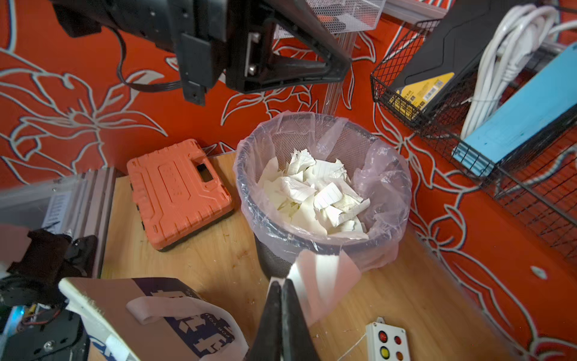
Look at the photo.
Question: Let me know the depth of pixel <513, 16>.
Answer: approx. 22.2 cm

Question: Which object has the greater depth, pixel <430, 31> or pixel <166, 103>?
Answer: pixel <166, 103>

Question: Distance of pixel <312, 116> from the lens?
Answer: approx. 35.6 cm

Question: I want to know how far pixel <274, 165> is from the camera.
Answer: approx. 36.3 cm

Question: Report the depth value at pixel <46, 248>.
Answer: approx. 33.6 cm

Question: Say the depth of pixel <100, 304>.
Answer: approx. 17.7 cm

